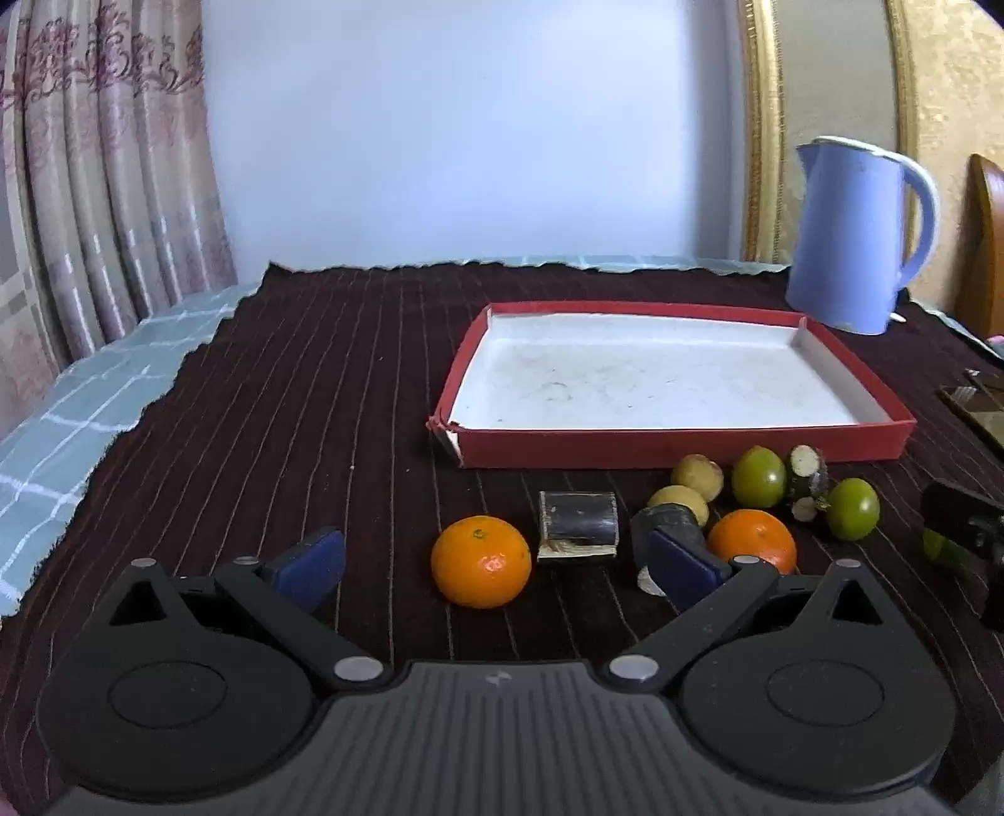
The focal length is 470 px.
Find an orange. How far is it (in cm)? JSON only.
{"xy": [479, 556], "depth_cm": 18.1}
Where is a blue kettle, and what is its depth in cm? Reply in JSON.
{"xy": [848, 273], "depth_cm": 40.7}
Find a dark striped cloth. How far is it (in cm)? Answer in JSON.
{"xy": [290, 426], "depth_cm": 31.9}
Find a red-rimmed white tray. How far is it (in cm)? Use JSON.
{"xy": [549, 383], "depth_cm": 34.9}
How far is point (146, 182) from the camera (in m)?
0.743
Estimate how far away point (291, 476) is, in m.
0.270
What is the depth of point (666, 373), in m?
0.352
